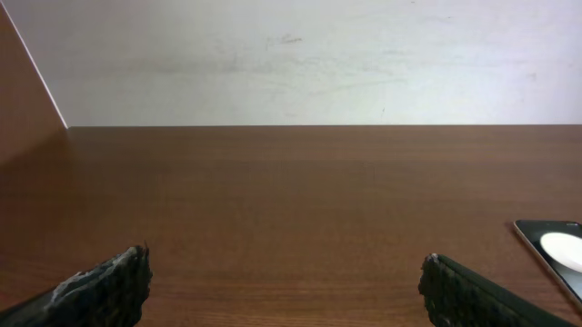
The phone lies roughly 37 cm from the fingertips.
